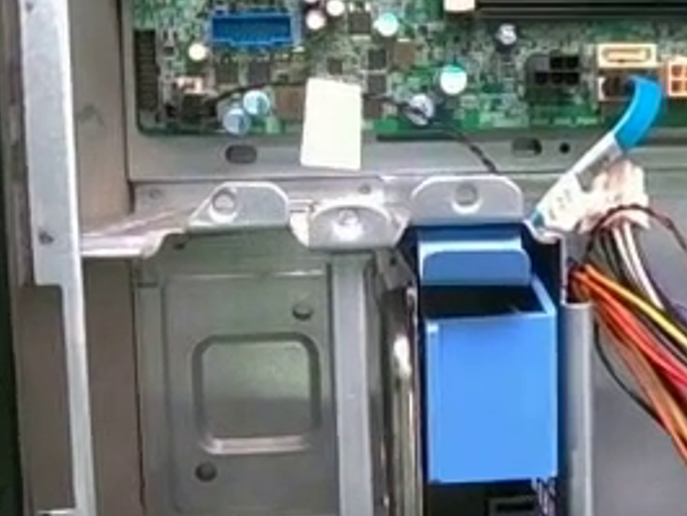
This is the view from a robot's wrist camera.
For the log: distance between the surface at (143, 239) and the surface at (71, 436) (cm)? Number only.
3.2
Locate any bay wall with one point. Not visible? Then just say 'unknown'.
(242, 385)
